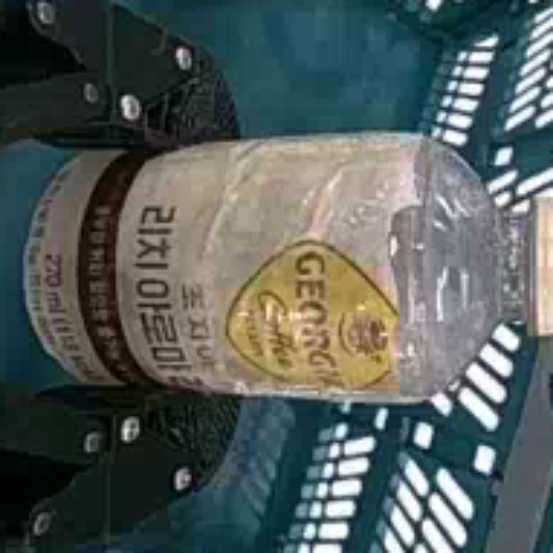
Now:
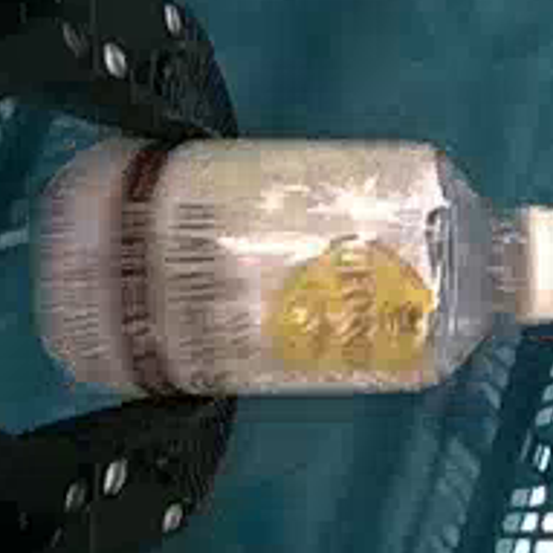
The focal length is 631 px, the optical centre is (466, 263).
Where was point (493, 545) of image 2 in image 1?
[305, 472]
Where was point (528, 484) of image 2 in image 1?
[332, 424]
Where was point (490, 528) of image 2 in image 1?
[304, 461]
